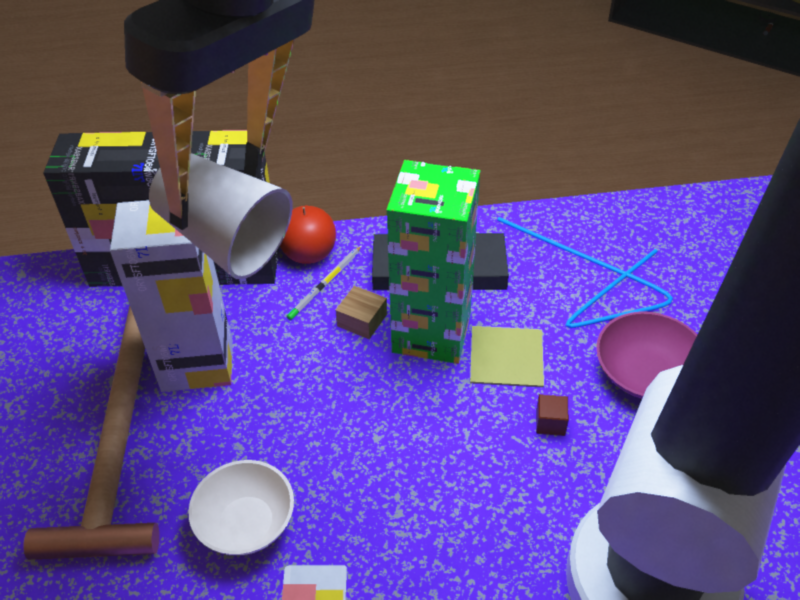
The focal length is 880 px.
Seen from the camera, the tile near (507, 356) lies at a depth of 36.1 inches.
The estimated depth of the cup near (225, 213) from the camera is 24.9 inches.
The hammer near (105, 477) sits 31.6 inches from the camera.
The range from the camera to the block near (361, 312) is 36.6 inches.
